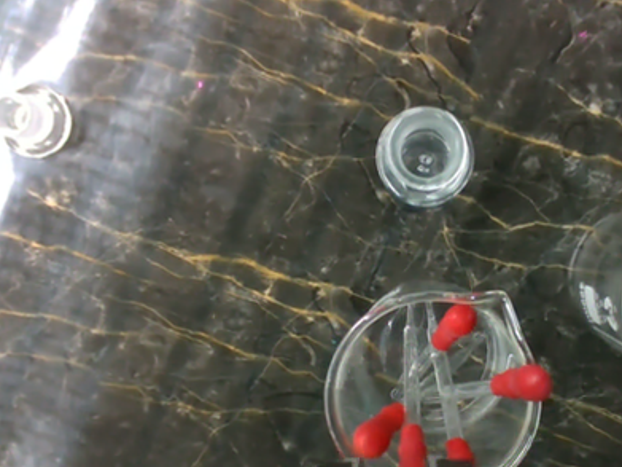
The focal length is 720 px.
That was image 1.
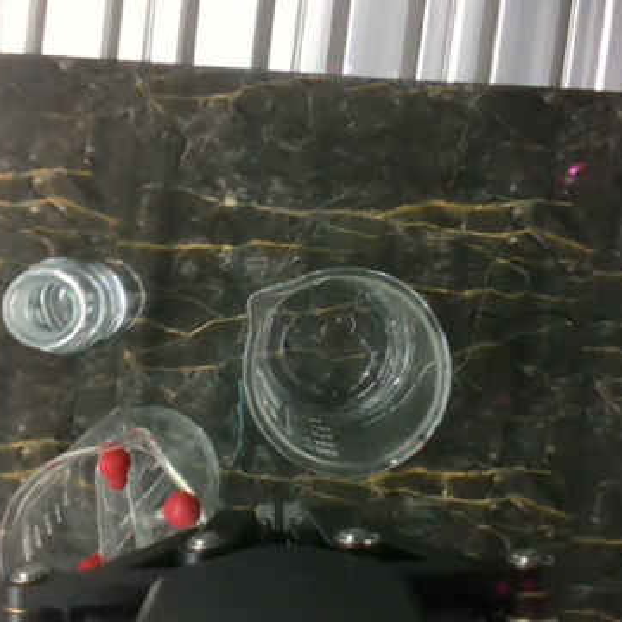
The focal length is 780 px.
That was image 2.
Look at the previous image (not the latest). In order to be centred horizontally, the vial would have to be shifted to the left.
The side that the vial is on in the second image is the left.
